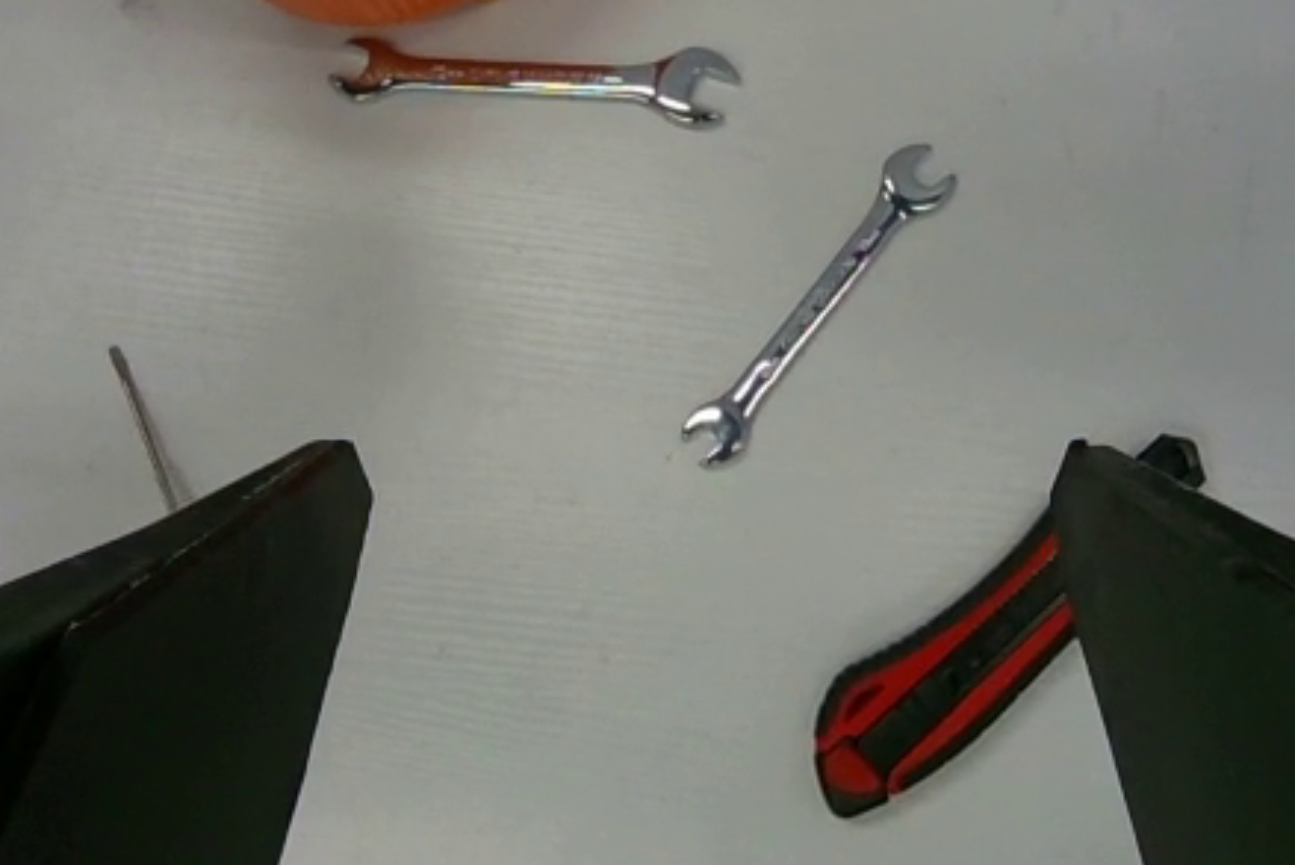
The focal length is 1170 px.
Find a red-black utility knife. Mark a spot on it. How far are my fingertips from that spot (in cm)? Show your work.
Where the fingertips would meet: pixel (701, 468), depth ≈ 14.9 cm
Red-black utility knife: pixel (948, 683), depth ≈ 35.6 cm
Forward = object depth - fingertip depth = 35.6 - 14.9 = 20.7 cm
Right of the fingertips ≈ 7.6 cm
Down from the fingertips ≈ 9.5 cm
Distance = √(forward² + right² + down²) = √(20.7² + 7.6² + 9.5²) = 24.0 cm
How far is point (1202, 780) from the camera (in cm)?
10.3
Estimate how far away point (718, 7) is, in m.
0.428
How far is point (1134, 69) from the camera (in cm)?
41.2
